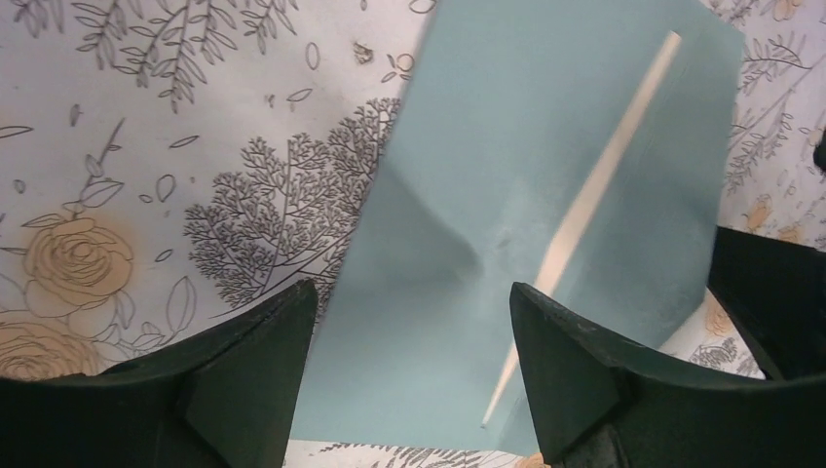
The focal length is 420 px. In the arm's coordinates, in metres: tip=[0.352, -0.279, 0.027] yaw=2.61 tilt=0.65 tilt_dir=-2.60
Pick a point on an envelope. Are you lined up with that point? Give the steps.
Envelope: at (532, 67)
Going straight down, the gripper lands at: (396, 276)
Error right in the picture ≈ 0.050 m
Error up in the picture ≈ 0.076 m
Picture right, in the arm's axes = (cos(yaw), sin(yaw)) = (cos(2.61), sin(2.61)) = (-0.862, 0.507)
Picture up, in the arm's axes = (-sin(yaw), cos(yaw)) = (-0.507, -0.862)
Move = error right × picture right + error up × picture up = 0.050 × (-0.862, 0.507) + 0.076 × (-0.507, -0.862) = (-0.082, -0.040) m
Goal = tip + move = (0.352, -0.279) + (-0.082, -0.040) = (0.270, -0.319) m
Length of the move = √((-0.082)² + (-0.040)²) = 0.091 m
Lined up (within 0.02 m)? 0.091 ≥ 0.02, so no
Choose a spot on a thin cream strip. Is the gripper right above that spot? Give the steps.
Thin cream strip: at (586, 202)
Going straight down, the gripper lands at: (396, 276)
Error right in the picture ≈ 0.085 m
Error up in the picture ≈ 0.023 m
Picture right, in the arm's axes = (cos(yaw), sin(yaw)) = (cos(2.61), sin(2.61)) = (-0.862, 0.507)
Picture up, in the arm's axes = (-sin(yaw), cos(yaw)) = (-0.507, -0.862)
Move = error right × picture right + error up × picture up = 0.085 × (-0.862, 0.507) + 0.023 × (-0.507, -0.862) = (-0.085, 0.023) m
Goal = tip + move = (0.352, -0.279) + (-0.085, 0.023) = (0.267, -0.256) m
Length of the move = √((-0.085)² + 0.023²) = 0.088 m
Lined up (within 0.02 m)? 0.088 ≥ 0.02, so no
